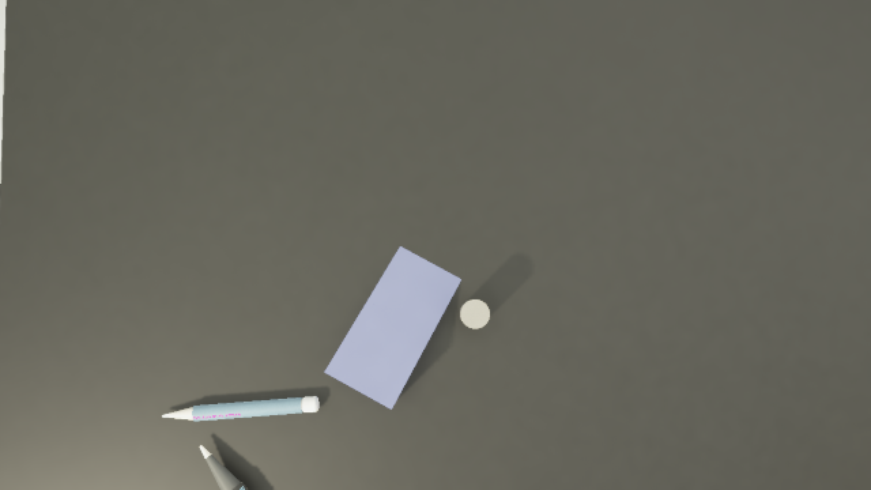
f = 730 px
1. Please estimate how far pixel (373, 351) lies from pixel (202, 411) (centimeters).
10.6
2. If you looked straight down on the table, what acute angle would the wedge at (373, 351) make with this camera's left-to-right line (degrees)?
62
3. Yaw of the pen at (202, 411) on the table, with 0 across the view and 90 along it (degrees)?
5
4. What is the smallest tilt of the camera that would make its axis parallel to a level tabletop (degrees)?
85
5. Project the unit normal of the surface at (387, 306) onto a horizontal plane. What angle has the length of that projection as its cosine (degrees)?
66
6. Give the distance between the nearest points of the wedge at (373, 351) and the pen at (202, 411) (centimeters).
1.9
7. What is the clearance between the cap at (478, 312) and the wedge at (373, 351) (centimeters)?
0.7
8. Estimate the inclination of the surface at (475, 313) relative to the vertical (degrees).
90
